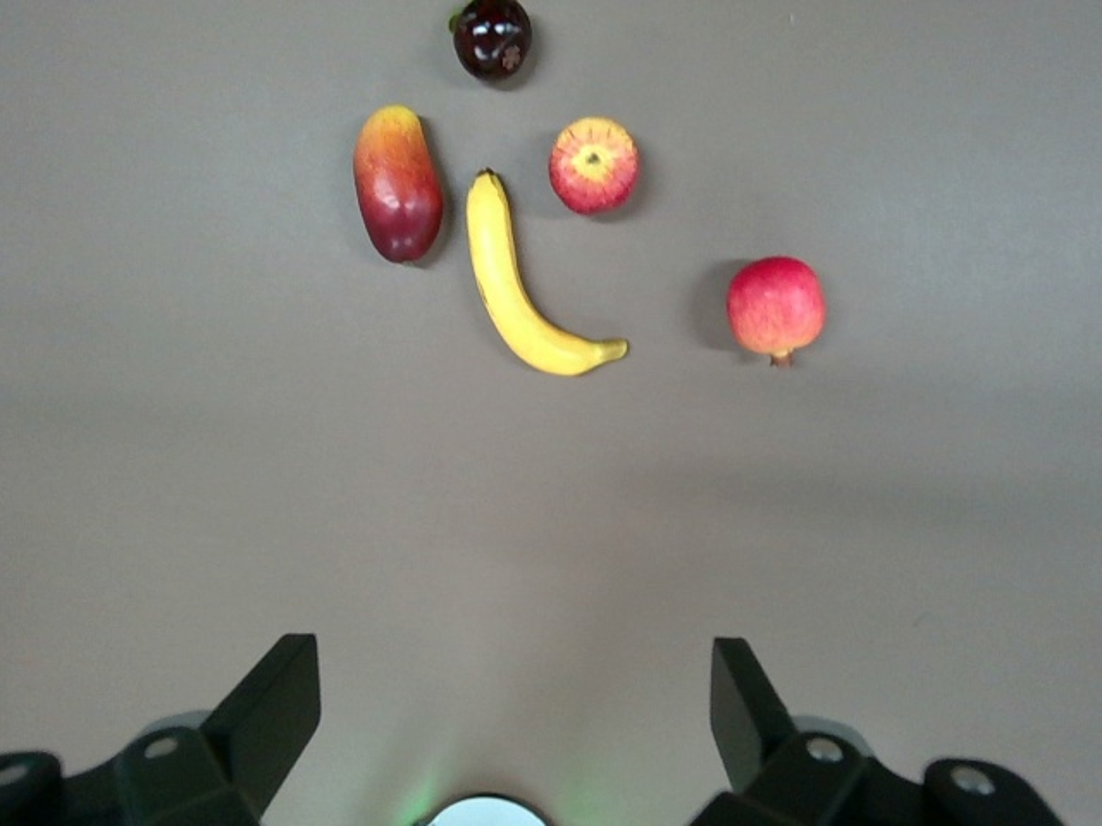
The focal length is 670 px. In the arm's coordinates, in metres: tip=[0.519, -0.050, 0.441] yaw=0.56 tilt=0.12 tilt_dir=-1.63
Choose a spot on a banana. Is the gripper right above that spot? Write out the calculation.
Banana: at (548, 348)
Where the gripper would land: (579, 397)
Offset right in the picture ≈ -0.025 m
Offset up in the picture ≈ 0.047 m
Picture right, in the arm's axes = (cos(yaw), sin(yaw)) = (cos(0.56), sin(0.56)) = (0.847, 0.531)
Picture up, in the arm's axes = (-sin(yaw), cos(yaw)) = (-0.531, 0.847)
Move = offset right · picture right + offset up · picture up = -0.025 · (0.847, 0.531) + 0.047 · (-0.531, 0.847) = (-0.046, 0.027) m
Goal = tip + move = (0.519, -0.050) + (-0.046, 0.027) = (0.473, -0.023) m
Distance to move = √((-0.046)² + 0.027²) = 0.053 m
Lined up (within 0.02 m)? 0.053 ≥ 0.02, so no
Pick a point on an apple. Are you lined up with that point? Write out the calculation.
Apple: at (594, 155)
Where the gripper would land: (579, 397)
Offset right in the picture ≈ 0.016 m
Offset up in the picture ≈ 0.194 m
Picture right, in the arm's axes = (cos(yaw), sin(yaw)) = (cos(0.56), sin(0.56)) = (0.847, 0.531)
Picture up, in the arm's axes = (-sin(yaw), cos(yaw)) = (-0.531, 0.847)
Move = offset right · picture right + offset up · picture up = 0.016 · (0.847, 0.531) + 0.194 · (-0.531, 0.847) = (-0.089, 0.173) m
Goal = tip + move = (0.519, -0.050) + (-0.089, 0.173) = (0.430, 0.123) m
Distance to move = √((-0.089)² + 0.173²) = 0.195 m
Lined up (within 0.02 m)? 0.195 ≥ 0.02, so no
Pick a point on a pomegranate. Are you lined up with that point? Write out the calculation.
Pomegranate: at (775, 296)
Where the gripper would land: (579, 397)
Offset right in the picture ≈ 0.152 m
Offset up in the picture ≈ 0.088 m
Picture right, in the arm's axes = (cos(yaw), sin(yaw)) = (cos(0.56), sin(0.56)) = (0.847, 0.531)
Picture up, in the arm's axes = (-sin(yaw), cos(yaw)) = (-0.531, 0.847)
Move = offset right · picture right + offset up · picture up = 0.152 · (0.847, 0.531) + 0.088 · (-0.531, 0.847) = (0.082, 0.155) m
Goal = tip + move = (0.519, -0.050) + (0.082, 0.155) = (0.601, 0.105) m
Distance to move = √(0.082² + 0.155²) = 0.175 m
Lined up (within 0.02 m)? 0.175 ≥ 0.02, so no
